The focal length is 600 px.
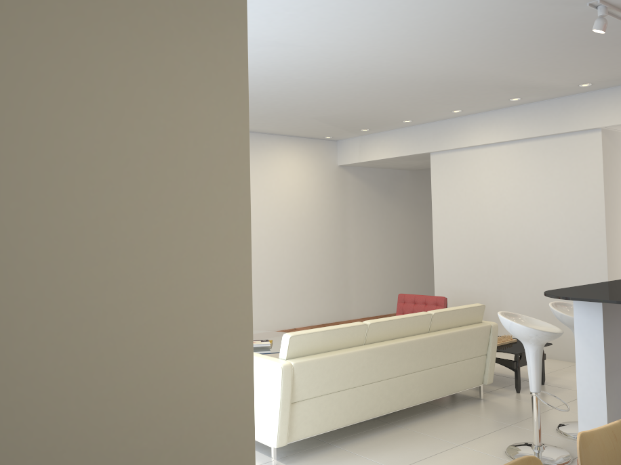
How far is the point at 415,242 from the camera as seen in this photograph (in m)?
11.6

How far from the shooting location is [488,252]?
8166 millimetres

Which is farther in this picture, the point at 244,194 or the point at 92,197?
the point at 244,194

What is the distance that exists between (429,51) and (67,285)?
4.28 metres

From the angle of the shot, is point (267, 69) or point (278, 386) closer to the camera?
point (278, 386)

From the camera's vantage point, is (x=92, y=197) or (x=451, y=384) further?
(x=451, y=384)

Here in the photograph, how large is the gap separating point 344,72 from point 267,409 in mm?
3276

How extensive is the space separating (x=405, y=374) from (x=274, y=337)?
7.94ft

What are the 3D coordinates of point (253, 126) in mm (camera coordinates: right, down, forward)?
(-842, -1555, 8745)

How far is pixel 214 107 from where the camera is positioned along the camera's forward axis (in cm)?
204

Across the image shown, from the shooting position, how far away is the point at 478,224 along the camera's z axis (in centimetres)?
827

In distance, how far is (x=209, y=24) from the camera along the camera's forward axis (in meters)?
2.03

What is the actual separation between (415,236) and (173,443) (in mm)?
9951

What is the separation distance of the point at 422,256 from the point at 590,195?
482 cm

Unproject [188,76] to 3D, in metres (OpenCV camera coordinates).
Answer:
(-0.41, -0.52, 1.97)

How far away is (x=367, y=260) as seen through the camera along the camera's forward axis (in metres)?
10.7

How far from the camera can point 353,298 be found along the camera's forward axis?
10497mm

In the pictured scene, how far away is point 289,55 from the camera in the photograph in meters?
5.20

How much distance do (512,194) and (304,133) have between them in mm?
3347

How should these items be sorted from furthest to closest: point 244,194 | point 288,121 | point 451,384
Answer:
1. point 288,121
2. point 451,384
3. point 244,194

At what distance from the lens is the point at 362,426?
5102 mm

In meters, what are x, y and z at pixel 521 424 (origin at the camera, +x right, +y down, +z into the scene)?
(1.76, 1.59, 5.11)

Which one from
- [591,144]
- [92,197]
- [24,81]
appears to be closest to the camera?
[24,81]
